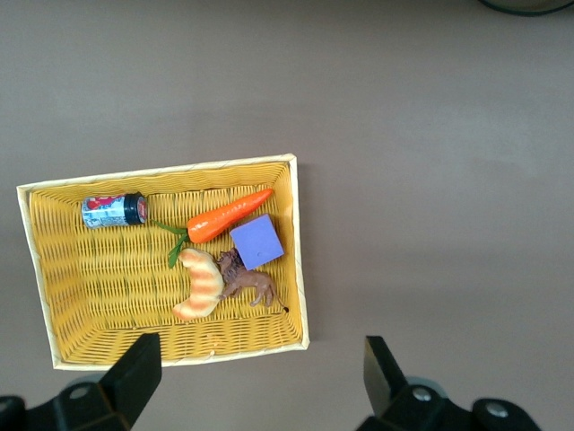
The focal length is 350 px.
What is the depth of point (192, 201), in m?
0.55
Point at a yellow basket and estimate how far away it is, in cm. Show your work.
Position in the image: (108, 287)
Endpoints: (38, 282), (299, 252)
Size in the image = √((299 − 38)² + (282 − 252)²) = 263 px
Physical size ≈ 38.0 cm
Distance from the camera = focal length × physical size ÷ size in the image = 350 × 38.0 ÷ 263 = 50.6 cm
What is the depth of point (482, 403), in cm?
9.9
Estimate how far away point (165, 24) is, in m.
0.52
